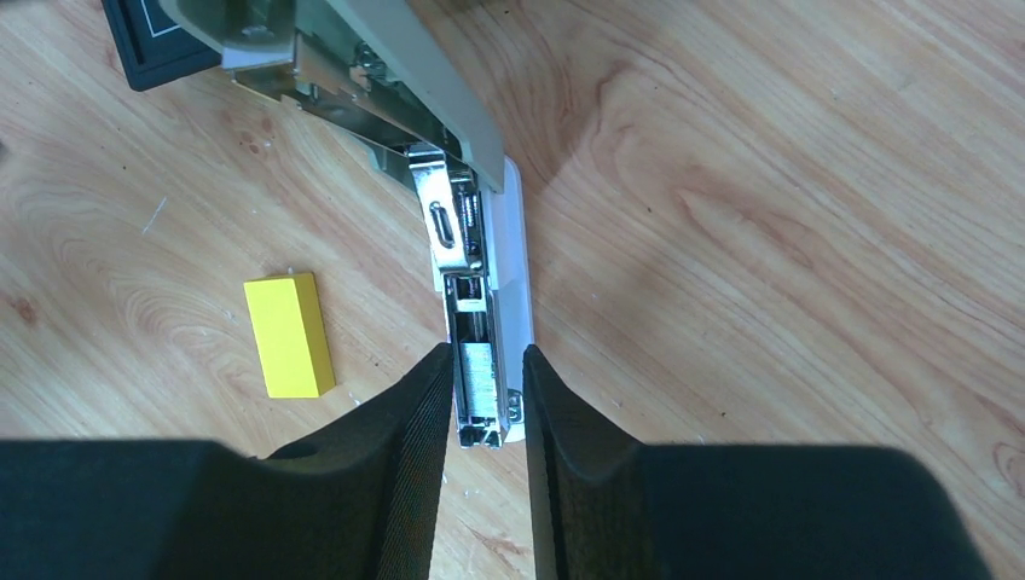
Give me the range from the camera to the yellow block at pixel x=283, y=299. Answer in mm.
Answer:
around 203 millimetres
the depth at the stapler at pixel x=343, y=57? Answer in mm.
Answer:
around 91 millimetres
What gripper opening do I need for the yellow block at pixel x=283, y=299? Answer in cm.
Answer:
around 2.8 centimetres
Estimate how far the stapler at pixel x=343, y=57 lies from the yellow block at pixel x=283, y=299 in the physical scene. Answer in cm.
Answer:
around 13.5 centimetres
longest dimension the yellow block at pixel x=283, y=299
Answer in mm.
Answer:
around 50 millimetres
